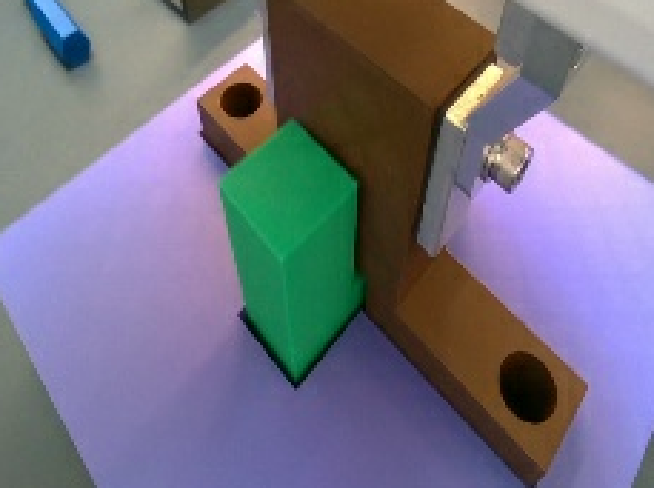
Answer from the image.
How much jaw opening does the green U-shaped block at [289, 206] require? Report lengths in centimeters. Round it.

Probably around 4 centimeters.

